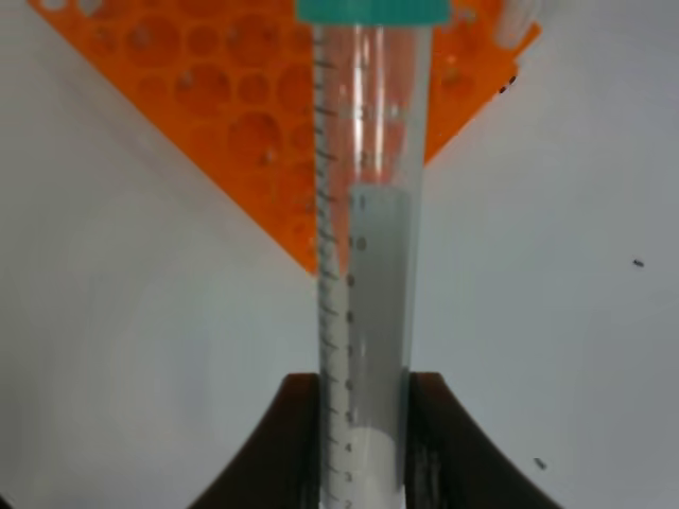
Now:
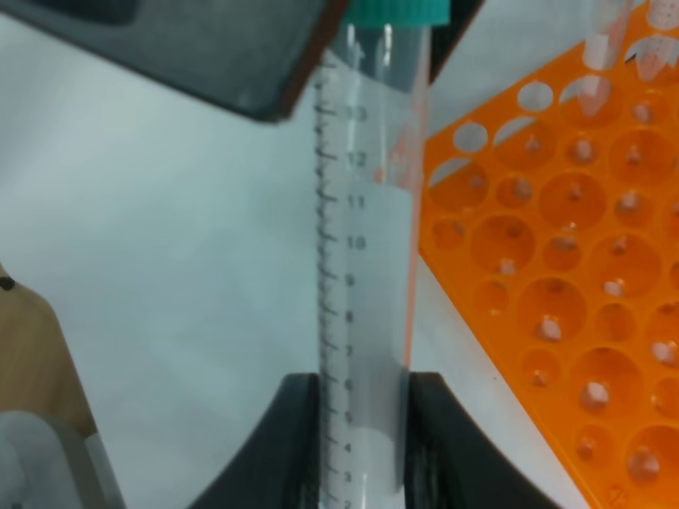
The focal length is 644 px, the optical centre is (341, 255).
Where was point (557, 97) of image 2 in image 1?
out of view
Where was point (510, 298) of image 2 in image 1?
[177, 117]
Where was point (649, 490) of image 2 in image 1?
[306, 243]
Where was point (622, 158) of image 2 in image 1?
out of view
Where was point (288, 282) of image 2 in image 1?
out of view
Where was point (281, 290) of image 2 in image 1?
out of view
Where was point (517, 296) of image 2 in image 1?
[182, 114]
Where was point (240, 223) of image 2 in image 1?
out of view
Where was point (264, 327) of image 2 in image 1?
out of view
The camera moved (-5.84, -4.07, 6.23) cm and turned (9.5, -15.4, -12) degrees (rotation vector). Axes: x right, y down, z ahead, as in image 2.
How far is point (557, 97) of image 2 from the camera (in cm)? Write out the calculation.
Same point in image 1: out of view, so can't triangulate
Depth by eye ≈ 31.4 cm
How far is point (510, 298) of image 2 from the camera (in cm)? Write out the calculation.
Same point in image 1: (177, 117)
Lens distortion: small
With the camera's turn undone = (177, 117) rotated by (-9.5, 15.4, 12) degrees = (374, 216)
Parallax in x = 374 - 510 = -136 px
Pixels from centre = 374 - 341 = 33 px
Depth = (focal length · move right - pixels from centre · move ahead) / parallax = (644 · (-5.84) - 33 · 6.23) / (-136) = (-3760.96 - 205.59) / (-136) = -3966.55 / (-136) = 29.2 cm
